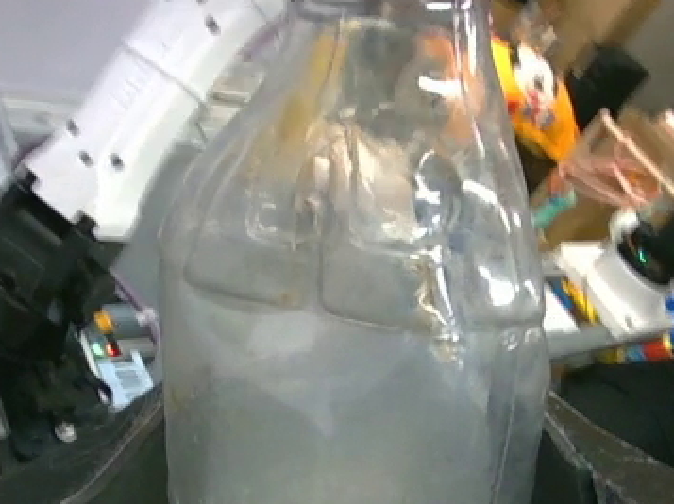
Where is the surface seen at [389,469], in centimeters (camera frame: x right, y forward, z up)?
(0.6, 8.6, -2.6)

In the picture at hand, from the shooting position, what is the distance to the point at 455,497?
89mm

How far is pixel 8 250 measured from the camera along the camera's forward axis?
46.2cm

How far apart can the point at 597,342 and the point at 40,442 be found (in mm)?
705

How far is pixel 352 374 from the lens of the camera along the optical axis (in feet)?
0.28

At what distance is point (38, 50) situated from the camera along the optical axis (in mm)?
749

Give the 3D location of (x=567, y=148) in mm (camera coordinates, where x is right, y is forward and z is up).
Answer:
(919, 2955, 412)

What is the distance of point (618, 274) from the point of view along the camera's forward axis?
100.0cm

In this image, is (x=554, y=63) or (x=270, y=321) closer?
(x=270, y=321)

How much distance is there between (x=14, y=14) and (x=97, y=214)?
358 millimetres

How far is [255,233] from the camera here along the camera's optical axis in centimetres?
8.8

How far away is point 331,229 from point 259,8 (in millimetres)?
382

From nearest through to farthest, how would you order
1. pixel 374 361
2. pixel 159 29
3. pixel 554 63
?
pixel 374 361 → pixel 159 29 → pixel 554 63

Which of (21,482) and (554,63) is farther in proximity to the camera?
(554,63)

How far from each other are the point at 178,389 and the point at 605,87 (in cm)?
397.7

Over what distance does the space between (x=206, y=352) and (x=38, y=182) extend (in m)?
0.41

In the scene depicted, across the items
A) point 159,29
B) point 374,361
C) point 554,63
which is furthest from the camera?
point 554,63

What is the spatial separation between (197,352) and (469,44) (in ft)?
0.17

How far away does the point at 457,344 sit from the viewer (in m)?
0.09

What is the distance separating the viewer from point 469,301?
0.09 meters

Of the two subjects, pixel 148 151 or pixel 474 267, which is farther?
pixel 148 151

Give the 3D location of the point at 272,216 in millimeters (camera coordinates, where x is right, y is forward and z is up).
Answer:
(-8, 88, 4)

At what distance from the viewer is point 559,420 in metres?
0.11
